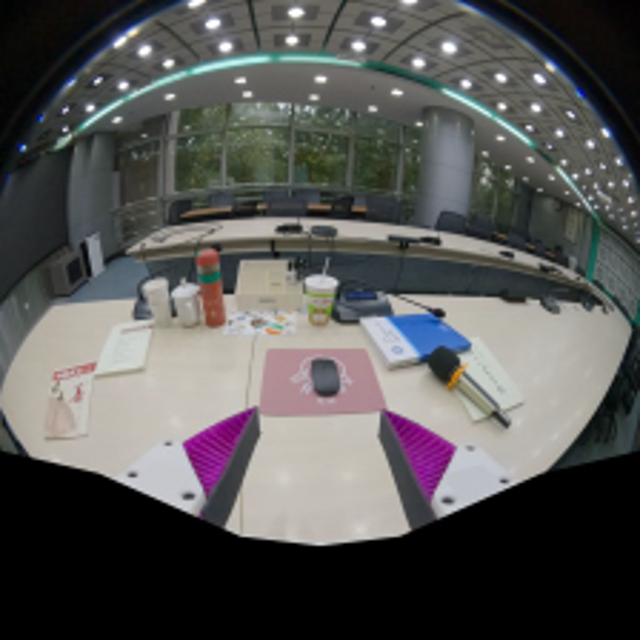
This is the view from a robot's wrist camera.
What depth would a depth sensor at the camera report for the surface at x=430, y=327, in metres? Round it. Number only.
0.7

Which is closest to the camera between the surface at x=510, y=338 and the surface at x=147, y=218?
surface at x=510, y=338

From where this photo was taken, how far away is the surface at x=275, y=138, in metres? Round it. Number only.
4.1

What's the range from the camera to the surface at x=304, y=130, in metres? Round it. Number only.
4.1

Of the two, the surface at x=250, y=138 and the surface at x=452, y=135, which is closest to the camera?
surface at x=452, y=135

